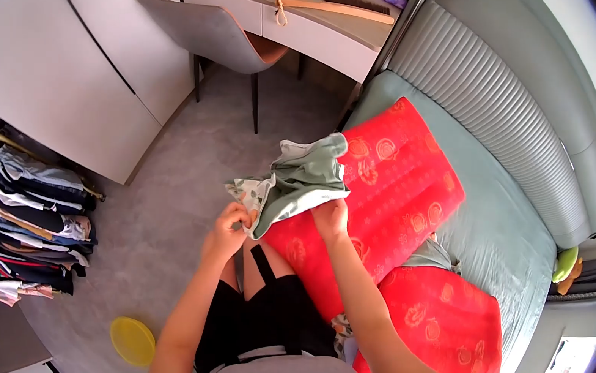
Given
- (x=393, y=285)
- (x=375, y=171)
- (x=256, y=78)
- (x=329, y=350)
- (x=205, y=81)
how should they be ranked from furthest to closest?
(x=205, y=81) → (x=256, y=78) → (x=375, y=171) → (x=393, y=285) → (x=329, y=350)

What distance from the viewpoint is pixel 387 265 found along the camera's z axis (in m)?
0.539

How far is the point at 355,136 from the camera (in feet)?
2.094

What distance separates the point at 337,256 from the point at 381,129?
0.397m

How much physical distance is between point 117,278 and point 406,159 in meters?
1.431

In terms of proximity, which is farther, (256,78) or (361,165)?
(256,78)

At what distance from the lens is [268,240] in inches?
23.24

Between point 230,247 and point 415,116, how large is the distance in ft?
2.175

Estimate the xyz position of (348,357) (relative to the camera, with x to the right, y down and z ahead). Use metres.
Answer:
(0.140, 0.431, 0.466)

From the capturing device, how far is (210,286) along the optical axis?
39.1 cm

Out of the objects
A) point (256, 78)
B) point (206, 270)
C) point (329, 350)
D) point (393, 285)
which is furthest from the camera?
point (256, 78)

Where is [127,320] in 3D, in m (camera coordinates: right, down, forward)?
(-0.709, 0.587, 0.676)

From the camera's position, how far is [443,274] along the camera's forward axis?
0.589 m

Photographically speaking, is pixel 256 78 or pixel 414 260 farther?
pixel 256 78

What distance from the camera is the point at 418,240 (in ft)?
1.898

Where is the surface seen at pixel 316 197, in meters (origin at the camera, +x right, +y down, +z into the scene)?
(0.037, 0.021, 0.468)

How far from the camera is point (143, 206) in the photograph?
1.013m

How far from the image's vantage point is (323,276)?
549mm

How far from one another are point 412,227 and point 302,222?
0.299 metres

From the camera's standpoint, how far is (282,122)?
128.7 centimetres

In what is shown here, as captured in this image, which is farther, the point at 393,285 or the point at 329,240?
the point at 393,285

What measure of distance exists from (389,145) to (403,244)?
281mm

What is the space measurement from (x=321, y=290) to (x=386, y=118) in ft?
1.728
